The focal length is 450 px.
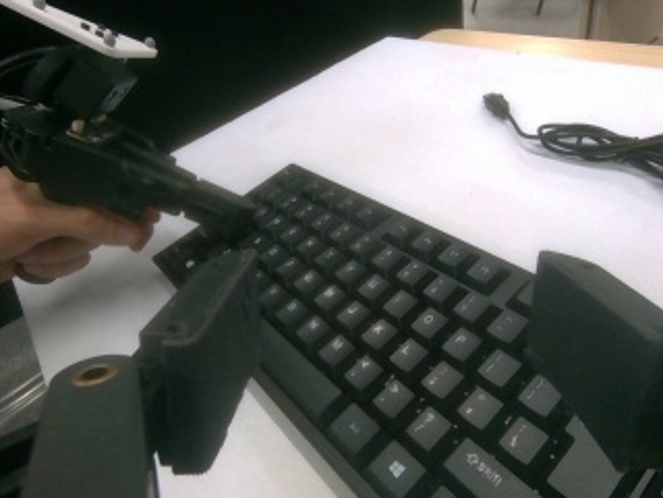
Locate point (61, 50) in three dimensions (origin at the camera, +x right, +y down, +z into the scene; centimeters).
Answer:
(-14.1, -10.4, 24.2)

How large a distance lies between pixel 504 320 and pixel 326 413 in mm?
87

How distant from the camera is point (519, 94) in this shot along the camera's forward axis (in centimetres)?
39.2

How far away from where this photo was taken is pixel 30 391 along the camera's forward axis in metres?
1.160

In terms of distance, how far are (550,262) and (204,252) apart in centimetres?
24.4

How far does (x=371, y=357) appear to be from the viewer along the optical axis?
20.7 cm

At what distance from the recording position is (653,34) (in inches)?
69.11

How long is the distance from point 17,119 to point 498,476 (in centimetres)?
27.7

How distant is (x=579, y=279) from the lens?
0.273 feet

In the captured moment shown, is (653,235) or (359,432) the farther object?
(653,235)

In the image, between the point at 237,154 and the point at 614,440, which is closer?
the point at 614,440

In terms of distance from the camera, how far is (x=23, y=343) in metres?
1.294

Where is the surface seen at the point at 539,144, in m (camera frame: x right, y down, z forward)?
(0.155, -0.078, 0.327)

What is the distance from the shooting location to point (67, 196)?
258 mm

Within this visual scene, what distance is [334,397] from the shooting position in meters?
0.193

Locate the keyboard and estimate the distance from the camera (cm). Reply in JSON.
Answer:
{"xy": [402, 301], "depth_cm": 21.9}

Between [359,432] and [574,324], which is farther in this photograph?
[359,432]

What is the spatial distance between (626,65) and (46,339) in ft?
1.666
